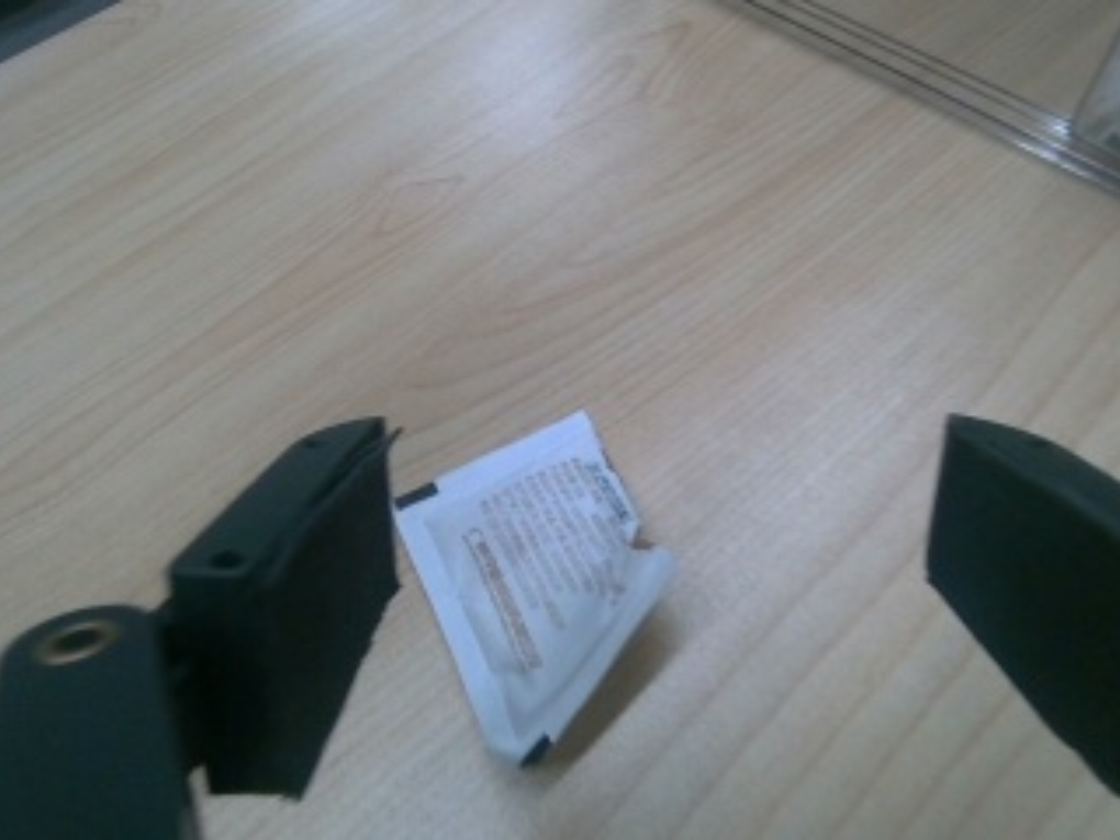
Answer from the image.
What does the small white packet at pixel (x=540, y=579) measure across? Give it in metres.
Maybe 0.044 metres.

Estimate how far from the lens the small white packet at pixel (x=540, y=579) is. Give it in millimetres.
Looks like 156 millimetres.

